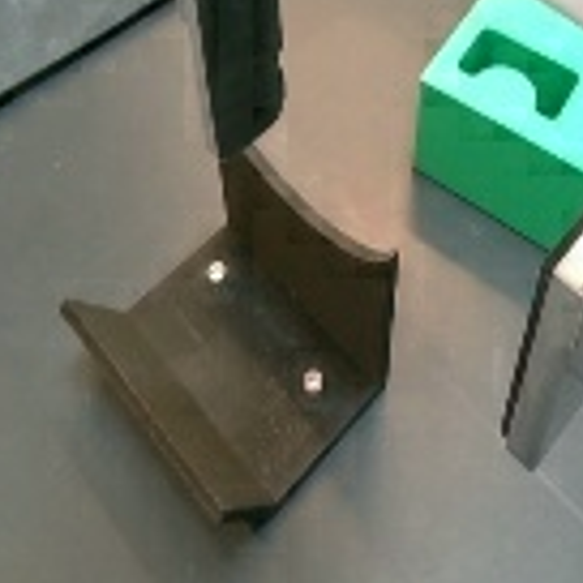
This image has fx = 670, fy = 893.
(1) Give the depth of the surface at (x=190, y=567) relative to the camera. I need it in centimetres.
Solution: 29.7
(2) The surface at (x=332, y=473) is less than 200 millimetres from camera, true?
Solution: no
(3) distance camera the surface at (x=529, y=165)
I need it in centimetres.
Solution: 35.9
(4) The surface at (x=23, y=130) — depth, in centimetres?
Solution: 44.9
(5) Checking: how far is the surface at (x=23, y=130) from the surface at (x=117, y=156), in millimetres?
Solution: 66
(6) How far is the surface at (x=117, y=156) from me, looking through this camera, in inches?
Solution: 17.0
